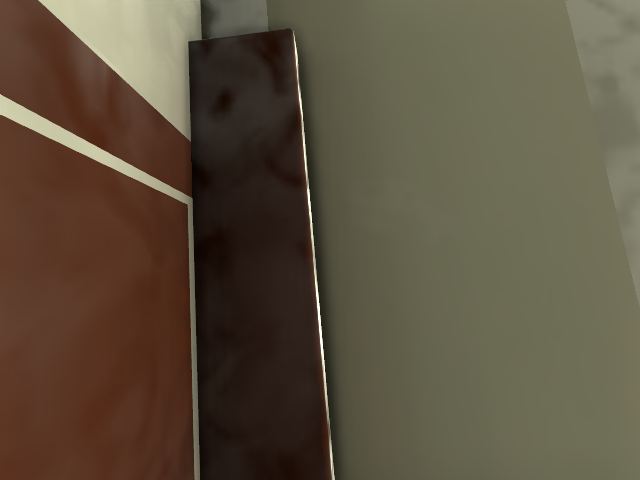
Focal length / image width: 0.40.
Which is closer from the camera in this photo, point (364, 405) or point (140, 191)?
point (140, 191)

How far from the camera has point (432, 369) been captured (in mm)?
116

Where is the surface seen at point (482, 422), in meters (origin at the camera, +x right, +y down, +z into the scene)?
(0.068, 0.076, 0.113)

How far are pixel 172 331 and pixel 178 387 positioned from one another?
0.02 metres

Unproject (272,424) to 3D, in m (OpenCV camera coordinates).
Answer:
(-0.018, 0.071, 0.104)

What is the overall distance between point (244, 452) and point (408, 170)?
5.37 inches

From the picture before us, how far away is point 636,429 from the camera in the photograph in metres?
0.11

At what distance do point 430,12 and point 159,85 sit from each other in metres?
0.14

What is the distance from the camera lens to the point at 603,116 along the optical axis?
12.6 centimetres

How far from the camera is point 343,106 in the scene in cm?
13.4

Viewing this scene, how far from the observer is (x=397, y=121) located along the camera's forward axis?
0.13m

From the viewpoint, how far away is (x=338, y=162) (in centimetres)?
13.1

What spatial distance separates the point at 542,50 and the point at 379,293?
14.3 centimetres

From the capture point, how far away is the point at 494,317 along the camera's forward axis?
0.12 metres

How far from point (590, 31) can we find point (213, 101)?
18.5 centimetres

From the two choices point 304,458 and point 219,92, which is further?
point 219,92

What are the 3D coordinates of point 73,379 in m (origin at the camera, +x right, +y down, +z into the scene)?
(-0.053, 0.030, 0.058)

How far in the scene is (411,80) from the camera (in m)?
0.13

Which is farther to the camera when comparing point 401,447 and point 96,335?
point 401,447

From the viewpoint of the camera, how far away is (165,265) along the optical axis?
9.4cm

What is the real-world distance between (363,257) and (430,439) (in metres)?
0.08

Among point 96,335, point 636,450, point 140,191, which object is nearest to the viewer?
point 96,335

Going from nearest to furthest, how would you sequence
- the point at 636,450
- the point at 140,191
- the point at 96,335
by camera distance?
1. the point at 96,335
2. the point at 140,191
3. the point at 636,450
